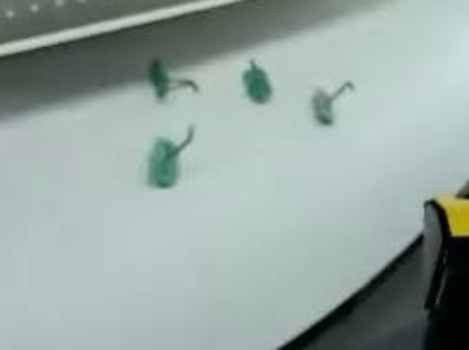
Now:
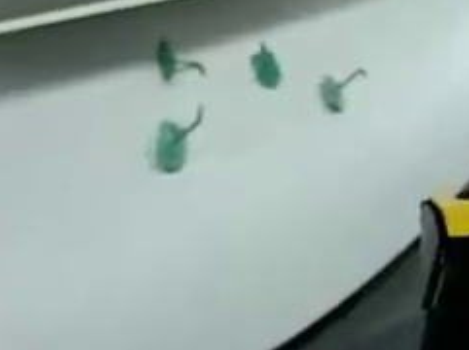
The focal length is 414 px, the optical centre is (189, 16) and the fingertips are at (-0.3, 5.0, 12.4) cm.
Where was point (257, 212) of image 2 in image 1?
[249, 224]
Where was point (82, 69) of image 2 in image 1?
[78, 90]
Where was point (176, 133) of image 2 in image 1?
[170, 150]
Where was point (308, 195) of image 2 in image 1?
[299, 206]
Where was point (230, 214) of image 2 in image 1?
[222, 227]
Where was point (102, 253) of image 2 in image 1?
[98, 266]
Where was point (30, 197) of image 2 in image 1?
[28, 214]
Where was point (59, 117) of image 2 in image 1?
[56, 137]
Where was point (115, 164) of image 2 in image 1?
[110, 181]
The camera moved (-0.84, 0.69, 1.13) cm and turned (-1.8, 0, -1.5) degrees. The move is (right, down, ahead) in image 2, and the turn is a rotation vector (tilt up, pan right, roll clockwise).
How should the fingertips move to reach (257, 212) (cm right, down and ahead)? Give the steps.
Match in image 1: (249, 224)
Lens distortion: too large to triangulate
Depth by eye ≈ 28.4 cm
Right of the camera ≈ 5.2 cm
Down from the camera ≈ 14.8 cm
Offset = (right, down, depth) - fingertips = (5.2, 14.8, 28.4) - (-0.3, 5.0, 12.4) = (5.5, 9.8, 16.0) cm
Between the fingers? no
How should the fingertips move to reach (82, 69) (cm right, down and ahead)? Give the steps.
Match in image 1: (78, 90)
Lens distortion: small
With the camera's turn undone = (78, 90) rotated by (1.8, 0, 1.5) degrees = (77, 74)
Parallax in x = 77 - 82 = -5 px, too small to triangulate
Depth by eye ≈ 37.2 cm
Right of the camera ≈ -9.8 cm
Down from the camera ≈ 4.9 cm
Offset = (right, down, depth) - fingertips = (-9.8, 4.9, 37.2) - (-0.3, 5.0, 12.4) = (-9.5, -0.1, 24.8) cm
Between the fingers? no
